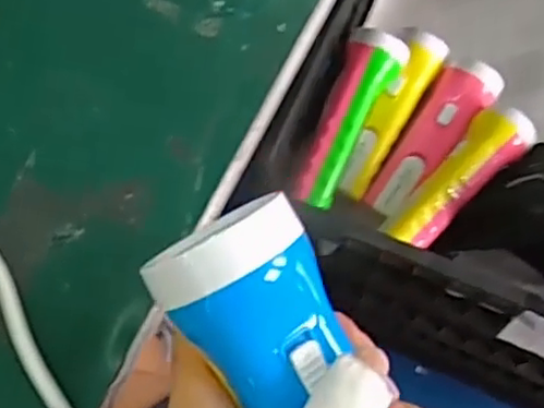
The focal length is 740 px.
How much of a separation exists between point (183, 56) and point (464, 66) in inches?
15.32

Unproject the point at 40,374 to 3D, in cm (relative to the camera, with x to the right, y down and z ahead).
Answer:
(-9.0, 6.6, 29.3)

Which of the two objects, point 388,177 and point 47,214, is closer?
point 47,214

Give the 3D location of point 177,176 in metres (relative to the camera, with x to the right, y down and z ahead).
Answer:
(-0.040, -0.012, 0.318)

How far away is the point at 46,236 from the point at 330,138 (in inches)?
13.01

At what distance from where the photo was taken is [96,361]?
29.9 centimetres

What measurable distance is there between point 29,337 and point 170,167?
89mm

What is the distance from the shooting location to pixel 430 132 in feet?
2.12

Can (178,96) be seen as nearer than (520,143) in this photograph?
Yes

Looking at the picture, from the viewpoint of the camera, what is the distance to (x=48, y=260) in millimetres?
310

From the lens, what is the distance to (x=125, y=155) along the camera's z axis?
1.052ft

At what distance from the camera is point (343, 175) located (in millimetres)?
636

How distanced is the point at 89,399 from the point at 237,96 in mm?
140

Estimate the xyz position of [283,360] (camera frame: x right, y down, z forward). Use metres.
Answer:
(0.004, 0.049, 0.234)

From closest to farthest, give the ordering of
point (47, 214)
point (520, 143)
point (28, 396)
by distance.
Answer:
point (28, 396)
point (47, 214)
point (520, 143)

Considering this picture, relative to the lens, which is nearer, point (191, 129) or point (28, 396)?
point (28, 396)

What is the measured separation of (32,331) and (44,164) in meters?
0.07

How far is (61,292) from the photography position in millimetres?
306

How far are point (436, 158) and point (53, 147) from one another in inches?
15.18

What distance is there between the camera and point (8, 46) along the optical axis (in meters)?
0.34

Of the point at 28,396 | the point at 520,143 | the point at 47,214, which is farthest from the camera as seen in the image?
the point at 520,143

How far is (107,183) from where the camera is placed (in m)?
0.32

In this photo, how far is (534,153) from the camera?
0.63m
